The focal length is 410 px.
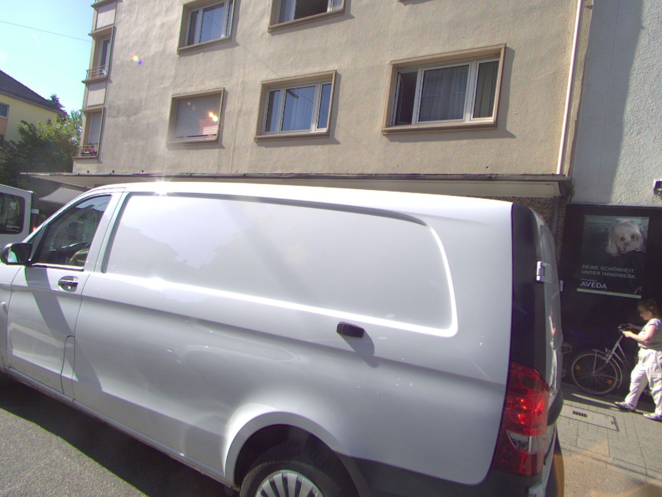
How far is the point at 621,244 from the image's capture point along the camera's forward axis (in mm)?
6187

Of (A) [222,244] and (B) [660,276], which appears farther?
(B) [660,276]

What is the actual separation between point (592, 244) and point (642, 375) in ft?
6.57

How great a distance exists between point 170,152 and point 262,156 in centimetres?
376

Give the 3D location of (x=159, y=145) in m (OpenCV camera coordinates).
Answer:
(-5.28, -3.05, 12.90)

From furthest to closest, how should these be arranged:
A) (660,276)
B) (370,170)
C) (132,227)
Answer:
(370,170), (660,276), (132,227)

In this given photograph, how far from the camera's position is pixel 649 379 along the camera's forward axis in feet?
17.3

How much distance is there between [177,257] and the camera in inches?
96.8

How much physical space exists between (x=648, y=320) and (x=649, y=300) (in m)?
0.77

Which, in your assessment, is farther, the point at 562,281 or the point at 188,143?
the point at 188,143

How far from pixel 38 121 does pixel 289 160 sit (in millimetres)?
43597

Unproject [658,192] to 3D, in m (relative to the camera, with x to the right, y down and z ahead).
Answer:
(4.88, -0.79, 5.95)

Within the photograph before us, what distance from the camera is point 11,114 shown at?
131ft

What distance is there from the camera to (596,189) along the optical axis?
21.1 ft

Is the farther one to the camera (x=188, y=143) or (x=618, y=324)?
(x=188, y=143)

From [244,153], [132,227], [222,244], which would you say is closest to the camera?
[222,244]

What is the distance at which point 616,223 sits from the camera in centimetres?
625

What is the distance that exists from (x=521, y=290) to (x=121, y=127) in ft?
50.5

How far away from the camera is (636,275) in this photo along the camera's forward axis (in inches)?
235

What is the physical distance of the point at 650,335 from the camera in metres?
5.15

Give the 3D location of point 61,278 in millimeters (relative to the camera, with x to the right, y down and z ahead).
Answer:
(-1918, 211, 2973)

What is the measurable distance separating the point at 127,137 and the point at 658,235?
14.5 m

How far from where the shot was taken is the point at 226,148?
1126cm
